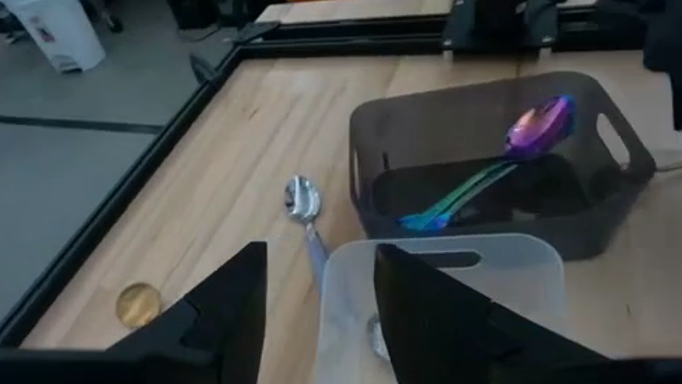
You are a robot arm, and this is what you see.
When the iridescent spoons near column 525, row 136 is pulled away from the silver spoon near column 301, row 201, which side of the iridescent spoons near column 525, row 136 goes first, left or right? right
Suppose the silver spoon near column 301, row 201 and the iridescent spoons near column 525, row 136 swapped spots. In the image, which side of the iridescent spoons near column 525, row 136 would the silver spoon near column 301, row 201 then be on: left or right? right
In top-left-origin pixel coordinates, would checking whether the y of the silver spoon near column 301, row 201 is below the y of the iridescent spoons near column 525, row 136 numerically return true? no
